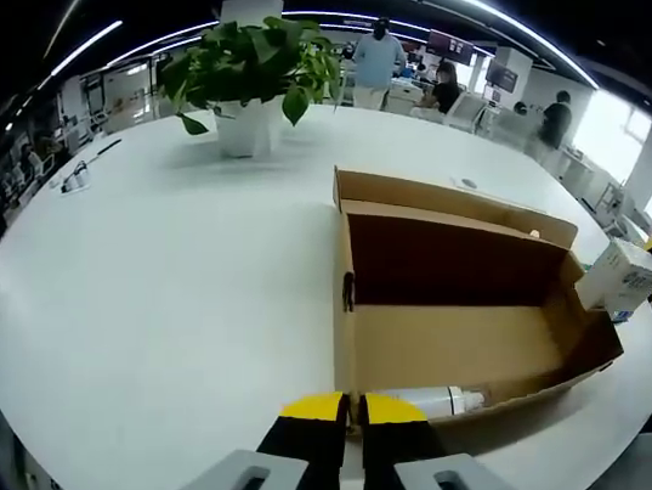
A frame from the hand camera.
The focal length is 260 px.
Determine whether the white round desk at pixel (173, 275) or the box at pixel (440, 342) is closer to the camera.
It's the box.
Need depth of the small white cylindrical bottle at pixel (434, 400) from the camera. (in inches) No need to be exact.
I'd say 6 in.
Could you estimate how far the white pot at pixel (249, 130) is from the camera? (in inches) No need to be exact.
Looks like 18 in.
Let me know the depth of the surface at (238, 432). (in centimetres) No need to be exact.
Looks like 15 cm.
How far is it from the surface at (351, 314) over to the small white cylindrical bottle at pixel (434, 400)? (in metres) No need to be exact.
It comes to 0.10 m.
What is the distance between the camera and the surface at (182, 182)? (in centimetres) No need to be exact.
42 cm or so.
